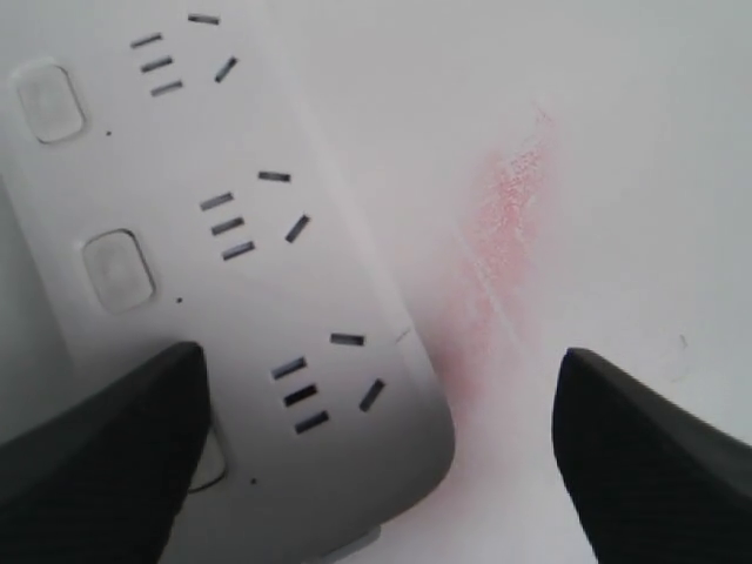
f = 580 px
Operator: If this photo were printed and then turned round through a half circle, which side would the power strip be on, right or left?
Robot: Right
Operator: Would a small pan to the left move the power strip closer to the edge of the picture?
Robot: No
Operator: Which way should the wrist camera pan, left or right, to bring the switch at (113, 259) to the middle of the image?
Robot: Left
